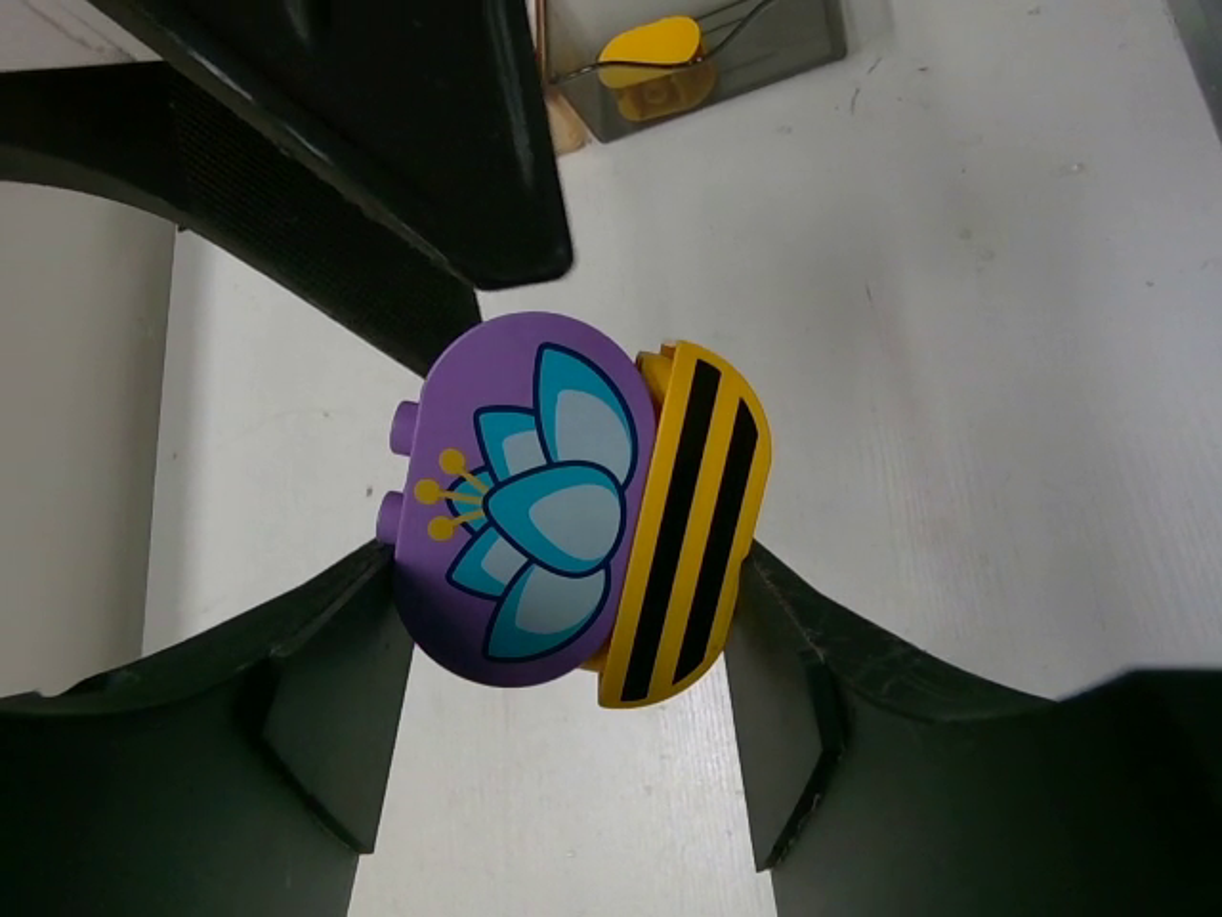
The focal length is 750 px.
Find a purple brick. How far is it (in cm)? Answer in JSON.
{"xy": [512, 520], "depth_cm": 12.2}
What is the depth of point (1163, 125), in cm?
34.2
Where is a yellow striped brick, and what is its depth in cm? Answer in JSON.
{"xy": [692, 520], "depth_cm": 12.3}
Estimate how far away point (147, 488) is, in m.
0.600
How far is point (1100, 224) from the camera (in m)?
0.344
